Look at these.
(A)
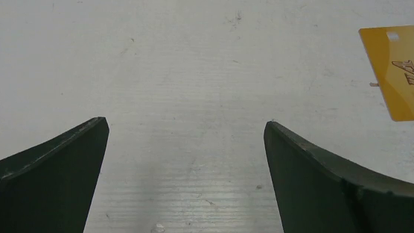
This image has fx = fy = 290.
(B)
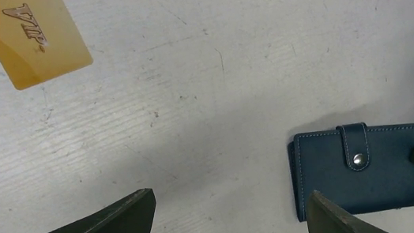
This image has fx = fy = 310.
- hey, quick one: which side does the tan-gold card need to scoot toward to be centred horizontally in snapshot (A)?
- Left.
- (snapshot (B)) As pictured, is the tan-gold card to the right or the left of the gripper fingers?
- Left.
